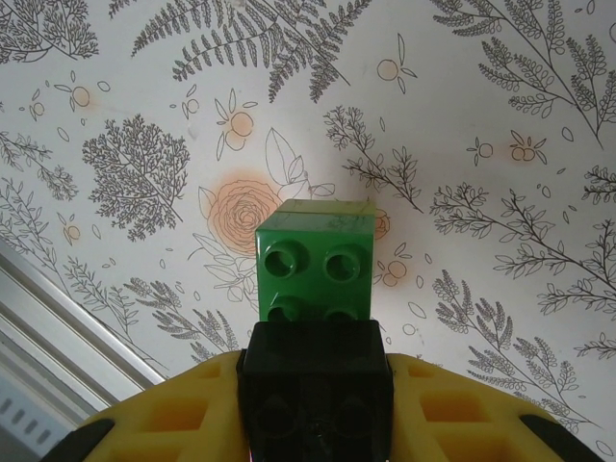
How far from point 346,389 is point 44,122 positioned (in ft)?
0.652

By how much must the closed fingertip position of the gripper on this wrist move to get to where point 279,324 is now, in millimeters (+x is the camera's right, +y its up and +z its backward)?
(-9, 12, -3)

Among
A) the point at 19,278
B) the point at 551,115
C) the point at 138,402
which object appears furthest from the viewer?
the point at 19,278

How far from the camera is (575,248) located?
0.524ft

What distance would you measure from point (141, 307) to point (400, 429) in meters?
0.179

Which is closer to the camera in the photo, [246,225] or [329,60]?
[329,60]

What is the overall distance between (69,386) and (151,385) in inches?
2.38

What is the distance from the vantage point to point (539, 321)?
17.2cm

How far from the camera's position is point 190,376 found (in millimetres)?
80

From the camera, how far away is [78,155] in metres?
0.189

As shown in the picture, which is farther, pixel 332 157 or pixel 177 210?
pixel 177 210

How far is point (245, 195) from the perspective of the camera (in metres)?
0.179

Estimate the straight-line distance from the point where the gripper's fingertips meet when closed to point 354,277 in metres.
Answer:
0.026

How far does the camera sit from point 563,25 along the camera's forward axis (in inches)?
5.42

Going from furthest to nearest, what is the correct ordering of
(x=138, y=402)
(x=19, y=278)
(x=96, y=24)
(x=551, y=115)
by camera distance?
1. (x=19, y=278)
2. (x=96, y=24)
3. (x=551, y=115)
4. (x=138, y=402)

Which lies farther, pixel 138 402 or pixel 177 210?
pixel 177 210

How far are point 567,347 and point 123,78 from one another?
24.1 centimetres

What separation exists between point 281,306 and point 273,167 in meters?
0.089

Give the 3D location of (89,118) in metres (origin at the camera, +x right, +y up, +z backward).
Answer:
(-0.108, 0.055, -0.182)

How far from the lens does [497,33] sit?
5.59 inches

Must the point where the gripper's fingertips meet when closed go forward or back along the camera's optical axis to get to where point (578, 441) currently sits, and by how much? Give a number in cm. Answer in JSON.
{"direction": "back", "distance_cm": 3.8}

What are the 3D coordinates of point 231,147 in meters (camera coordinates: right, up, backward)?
(-0.037, 0.038, -0.174)

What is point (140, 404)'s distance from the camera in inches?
2.75

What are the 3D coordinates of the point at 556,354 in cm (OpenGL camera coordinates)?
(11.6, -5.8, -17.5)

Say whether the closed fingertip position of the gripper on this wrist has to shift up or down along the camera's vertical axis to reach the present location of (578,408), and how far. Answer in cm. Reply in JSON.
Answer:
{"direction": "down", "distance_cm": 5.1}

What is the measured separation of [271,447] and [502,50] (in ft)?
0.510

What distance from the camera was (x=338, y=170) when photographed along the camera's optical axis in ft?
0.551
